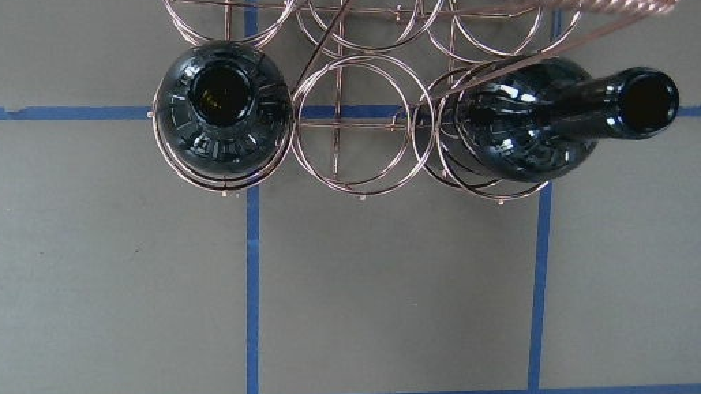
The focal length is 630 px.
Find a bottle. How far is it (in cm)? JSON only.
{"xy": [224, 105], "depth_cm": 24.0}
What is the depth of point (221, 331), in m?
0.517
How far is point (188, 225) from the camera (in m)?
0.504
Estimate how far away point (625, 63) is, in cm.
50.5
